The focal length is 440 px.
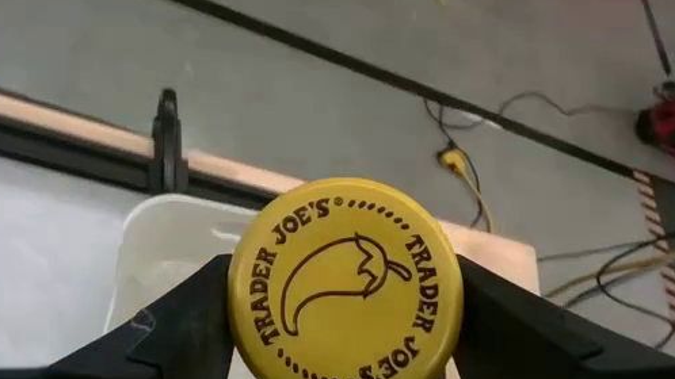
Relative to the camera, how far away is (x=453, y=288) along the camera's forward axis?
0.285 ft

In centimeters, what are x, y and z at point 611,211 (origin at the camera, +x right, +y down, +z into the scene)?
(115.2, 9.7, 193.1)

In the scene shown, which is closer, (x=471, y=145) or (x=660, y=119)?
(x=471, y=145)

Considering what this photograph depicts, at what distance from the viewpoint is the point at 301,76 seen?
1.54 m

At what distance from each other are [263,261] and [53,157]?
24.1 cm

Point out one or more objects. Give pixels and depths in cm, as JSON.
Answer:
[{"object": "yellow-lid jar", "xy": [346, 299], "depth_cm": 8.6}]

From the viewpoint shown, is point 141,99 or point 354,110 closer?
point 141,99

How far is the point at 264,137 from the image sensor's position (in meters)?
1.37

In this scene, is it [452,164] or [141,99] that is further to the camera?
[452,164]

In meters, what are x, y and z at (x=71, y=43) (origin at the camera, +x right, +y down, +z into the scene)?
(-0.771, -0.422, 1.234)

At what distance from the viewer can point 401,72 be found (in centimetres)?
176.6

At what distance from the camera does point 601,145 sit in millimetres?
2121

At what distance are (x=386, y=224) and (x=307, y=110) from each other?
1423 millimetres

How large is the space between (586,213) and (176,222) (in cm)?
196.5

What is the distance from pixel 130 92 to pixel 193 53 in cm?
25.5

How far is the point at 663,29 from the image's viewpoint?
2.96 m

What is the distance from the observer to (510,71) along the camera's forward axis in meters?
2.08

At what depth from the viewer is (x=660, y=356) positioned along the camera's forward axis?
0.07 m
